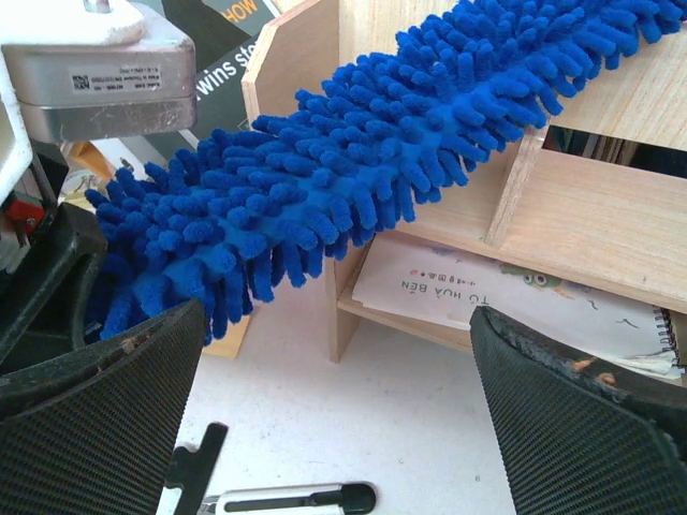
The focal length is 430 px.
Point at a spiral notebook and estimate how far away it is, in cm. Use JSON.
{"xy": [421, 279], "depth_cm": 42.5}
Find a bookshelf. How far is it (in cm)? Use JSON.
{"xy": [597, 224], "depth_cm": 31.4}
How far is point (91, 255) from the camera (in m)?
0.12
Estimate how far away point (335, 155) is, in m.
0.17
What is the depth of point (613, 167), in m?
0.36
